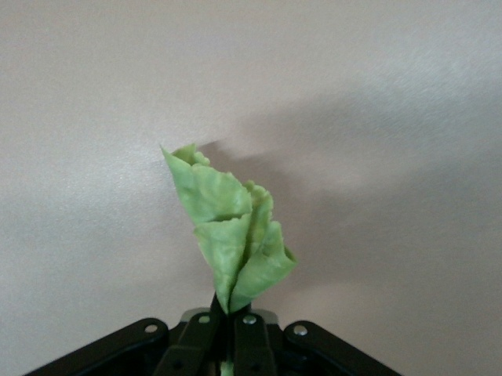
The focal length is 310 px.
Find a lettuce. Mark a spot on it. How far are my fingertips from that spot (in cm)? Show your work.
Where the fingertips would meet: at (234, 306), depth: about 16.4 cm
Lettuce: at (234, 239), depth: about 12.5 cm
Ahead = object depth - fingertip depth = 12.5 - 16.4 = -3.9 cm
Right of the fingertips: about 0.2 cm
Down from the fingertips: about -4.3 cm
Straight-line distance = sqrt(ahead^2 + right^2 + down^2) = sqrt((-3.9)^2 + 0.2^2 + (-4.3)^2) = 5.8 cm
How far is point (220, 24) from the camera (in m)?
0.175
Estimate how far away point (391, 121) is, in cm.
17.9
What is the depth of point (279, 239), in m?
0.129
